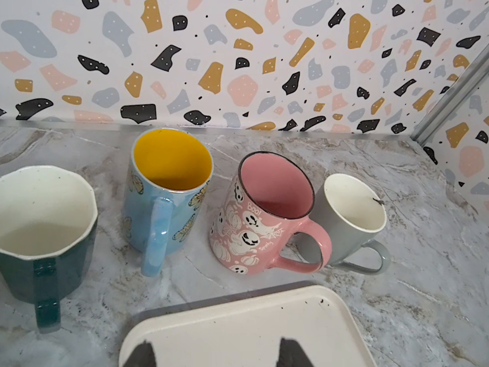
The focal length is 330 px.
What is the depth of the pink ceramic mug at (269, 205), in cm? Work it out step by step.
Physical size ≈ 12.4 cm
Edge pixels: (269, 152), (270, 267)
Size in the image = √((270 - 269)² + (267 - 152)²) = 115 px
Distance from the camera = focal length × physical size / size in the image = 330 × 12.4 / 115 = 35.6 cm
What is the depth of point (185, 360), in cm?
32.1
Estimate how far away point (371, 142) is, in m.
0.692
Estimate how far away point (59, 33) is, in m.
0.412
